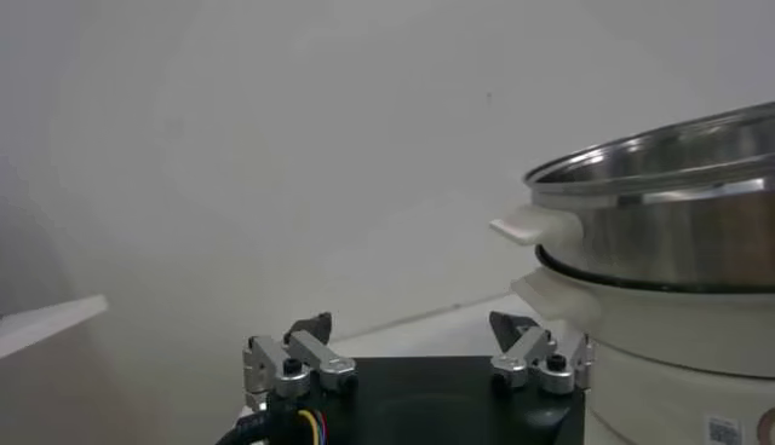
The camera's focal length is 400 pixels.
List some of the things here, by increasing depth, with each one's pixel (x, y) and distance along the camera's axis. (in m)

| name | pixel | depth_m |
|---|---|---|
| stainless steel steamer pot | [689, 206] | 0.216 |
| white electric cooker | [658, 246] | 0.234 |

